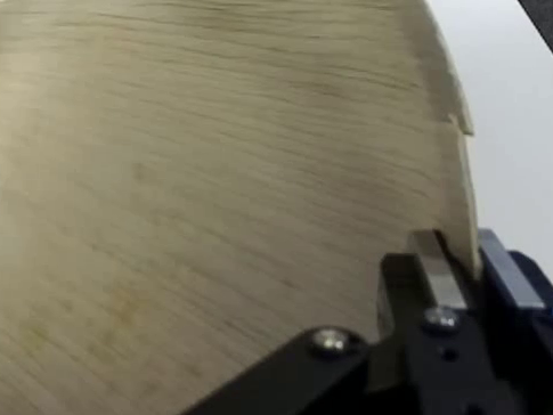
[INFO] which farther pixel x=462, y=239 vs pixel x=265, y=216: pixel x=265, y=216
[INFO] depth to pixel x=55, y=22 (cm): 22.0
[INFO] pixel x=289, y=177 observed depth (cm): 19.6
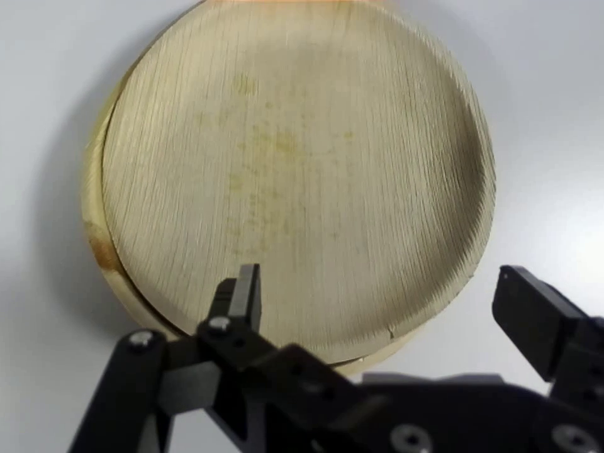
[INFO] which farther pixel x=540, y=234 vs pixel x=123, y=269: pixel x=540, y=234
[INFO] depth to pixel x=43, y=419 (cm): 29.6
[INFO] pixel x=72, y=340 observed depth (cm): 30.1
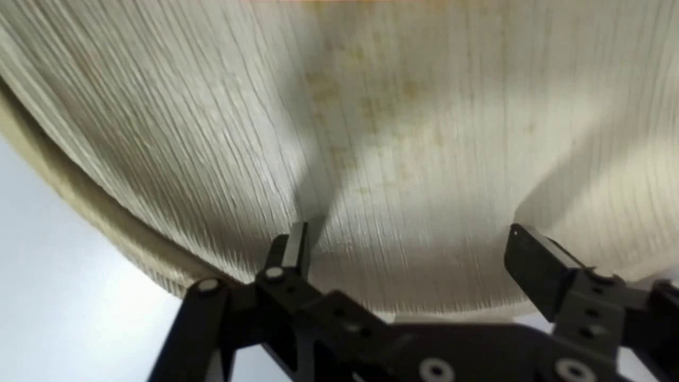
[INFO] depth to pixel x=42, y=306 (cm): 19.6
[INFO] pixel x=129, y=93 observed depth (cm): 12.9
